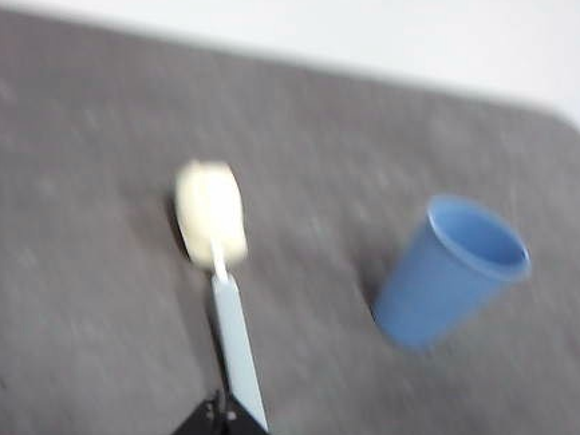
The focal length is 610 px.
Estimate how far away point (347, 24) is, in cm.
82.6
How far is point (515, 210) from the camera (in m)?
0.745
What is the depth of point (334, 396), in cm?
43.8
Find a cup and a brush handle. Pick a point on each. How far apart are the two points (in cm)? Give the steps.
Cup: pixel (419, 288), depth ≈ 45.9 cm
Brush handle: pixel (244, 388), depth ≈ 39.4 cm
Difference across the image ≈ 15.0 cm
Depth difference = 45.9 - 39.4 = 6.5 cm
Straight-line distance = √(difference across the image² + depth difference²) = √(15.0² + 6.5²) = 16.3 cm
